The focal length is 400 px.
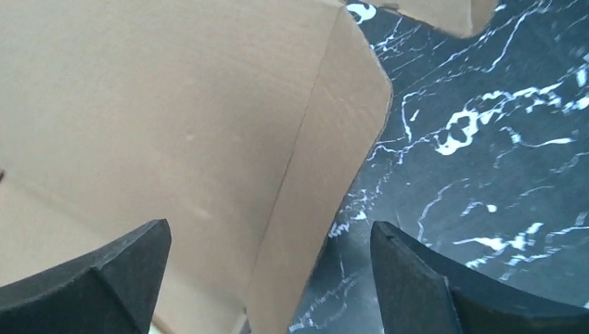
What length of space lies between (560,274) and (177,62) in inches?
11.66

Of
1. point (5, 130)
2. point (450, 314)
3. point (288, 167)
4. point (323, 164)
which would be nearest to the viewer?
point (450, 314)

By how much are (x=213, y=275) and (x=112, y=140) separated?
99mm

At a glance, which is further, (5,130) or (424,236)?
(424,236)

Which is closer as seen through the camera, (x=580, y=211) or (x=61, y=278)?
(x=61, y=278)

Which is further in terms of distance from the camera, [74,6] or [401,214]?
[401,214]

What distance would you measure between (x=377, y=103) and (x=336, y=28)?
0.041m

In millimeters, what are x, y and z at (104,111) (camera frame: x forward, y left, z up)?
(217, 103, 30)

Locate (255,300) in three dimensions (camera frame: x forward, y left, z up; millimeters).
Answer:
(225, 22, -75)

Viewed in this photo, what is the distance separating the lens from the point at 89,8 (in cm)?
19.2

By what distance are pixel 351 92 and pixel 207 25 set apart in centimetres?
7.4

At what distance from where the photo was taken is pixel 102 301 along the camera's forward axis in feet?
0.313

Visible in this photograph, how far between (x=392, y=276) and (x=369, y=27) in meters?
0.266

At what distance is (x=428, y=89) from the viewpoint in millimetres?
324

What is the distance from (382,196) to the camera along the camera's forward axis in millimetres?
312

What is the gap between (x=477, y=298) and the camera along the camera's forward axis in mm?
75

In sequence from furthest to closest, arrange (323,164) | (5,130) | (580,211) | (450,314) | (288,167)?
(580,211)
(5,130)
(288,167)
(323,164)
(450,314)

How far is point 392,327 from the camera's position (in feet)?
0.397

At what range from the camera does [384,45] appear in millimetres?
334

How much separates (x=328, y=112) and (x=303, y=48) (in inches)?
1.14

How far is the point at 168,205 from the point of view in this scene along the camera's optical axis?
0.232m

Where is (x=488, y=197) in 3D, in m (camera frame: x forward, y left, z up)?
(0.304, -0.147, -0.023)

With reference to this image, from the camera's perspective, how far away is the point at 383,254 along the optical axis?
0.428 ft
